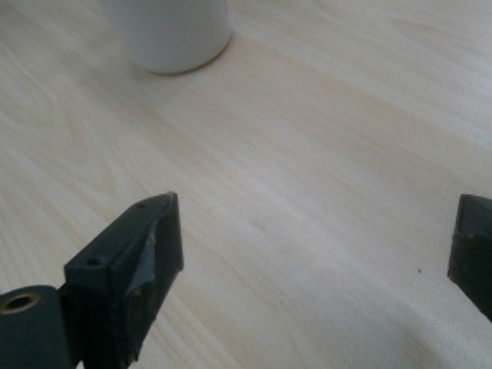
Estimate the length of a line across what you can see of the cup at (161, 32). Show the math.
Actual size ~ 6.6 cm
Edge pixels: (119, 32), (231, 32)
Size in the image = 231 - 119 = 112 px
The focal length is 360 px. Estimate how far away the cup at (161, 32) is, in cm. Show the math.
Distance = focal length * actual size / size in the image = 360 * 6.6 / 112 = 21.2 cm
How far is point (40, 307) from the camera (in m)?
0.060
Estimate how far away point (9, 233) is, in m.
0.175
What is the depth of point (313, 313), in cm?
13.6
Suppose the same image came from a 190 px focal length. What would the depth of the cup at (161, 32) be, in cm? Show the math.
Distance = focal length * actual size / size in the image = 190 * 6.6 / 112 = 11.2 cm
